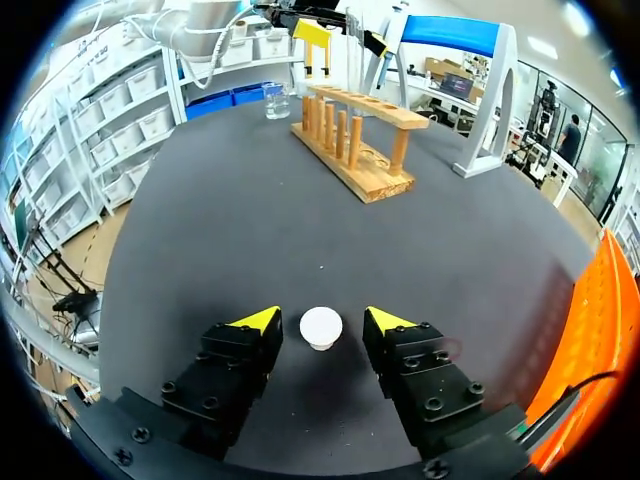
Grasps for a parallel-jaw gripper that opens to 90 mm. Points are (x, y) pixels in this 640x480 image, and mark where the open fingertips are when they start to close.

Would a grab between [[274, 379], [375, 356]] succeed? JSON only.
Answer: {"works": false, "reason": "slips"}

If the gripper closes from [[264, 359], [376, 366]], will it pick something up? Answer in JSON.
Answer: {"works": false, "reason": "slips"}

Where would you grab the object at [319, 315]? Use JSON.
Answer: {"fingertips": [[285, 337], [357, 331]]}

